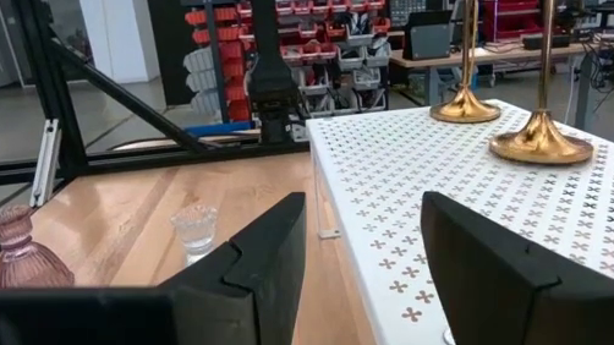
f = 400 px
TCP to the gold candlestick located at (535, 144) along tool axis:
156 millimeters
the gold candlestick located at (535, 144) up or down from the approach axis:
Down
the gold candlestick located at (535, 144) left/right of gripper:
Right
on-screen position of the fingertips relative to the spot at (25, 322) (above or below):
Above
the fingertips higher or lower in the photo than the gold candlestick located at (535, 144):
Lower
